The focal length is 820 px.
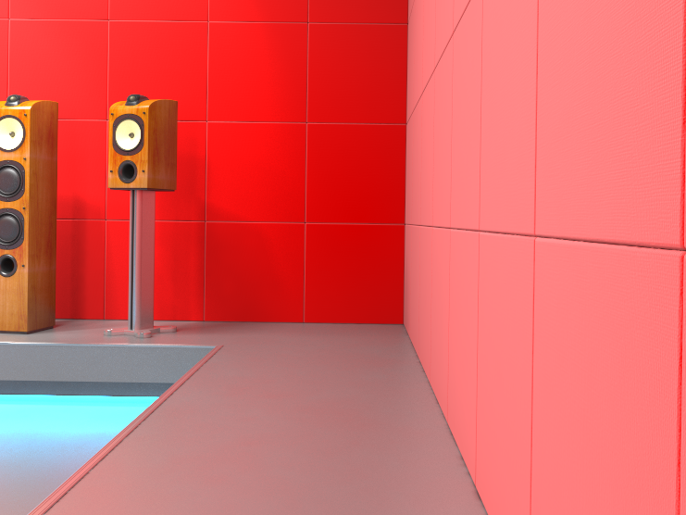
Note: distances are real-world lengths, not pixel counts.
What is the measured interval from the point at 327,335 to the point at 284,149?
996 millimetres

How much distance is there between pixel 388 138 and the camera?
407 centimetres

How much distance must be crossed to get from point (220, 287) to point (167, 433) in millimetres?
2157

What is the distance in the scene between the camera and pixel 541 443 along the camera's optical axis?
105 cm

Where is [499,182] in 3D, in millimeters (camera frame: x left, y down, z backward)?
(-262, -127, -1370)

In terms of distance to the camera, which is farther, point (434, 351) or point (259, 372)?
point (259, 372)

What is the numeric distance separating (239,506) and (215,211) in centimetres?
272

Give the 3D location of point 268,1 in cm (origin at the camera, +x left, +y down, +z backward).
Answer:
(37, -128, -405)

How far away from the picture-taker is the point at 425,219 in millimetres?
2869

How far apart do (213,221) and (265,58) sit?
85cm

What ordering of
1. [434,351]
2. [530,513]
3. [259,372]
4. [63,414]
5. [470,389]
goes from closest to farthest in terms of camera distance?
[530,513], [470,389], [434,351], [259,372], [63,414]

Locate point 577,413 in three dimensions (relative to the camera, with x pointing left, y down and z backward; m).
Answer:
(-0.25, 0.17, -0.88)

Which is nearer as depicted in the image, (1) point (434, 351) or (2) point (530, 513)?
(2) point (530, 513)

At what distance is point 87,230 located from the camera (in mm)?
4120

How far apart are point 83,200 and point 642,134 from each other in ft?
12.4

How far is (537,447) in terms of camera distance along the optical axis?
107cm

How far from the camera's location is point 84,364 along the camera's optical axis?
11.0 ft

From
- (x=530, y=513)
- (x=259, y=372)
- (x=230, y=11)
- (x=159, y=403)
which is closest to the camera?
(x=530, y=513)

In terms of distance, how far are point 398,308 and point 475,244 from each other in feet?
8.14

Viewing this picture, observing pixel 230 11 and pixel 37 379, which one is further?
pixel 230 11

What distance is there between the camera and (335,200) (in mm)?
4092

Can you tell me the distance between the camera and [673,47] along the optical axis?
61cm

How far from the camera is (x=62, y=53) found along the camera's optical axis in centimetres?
408
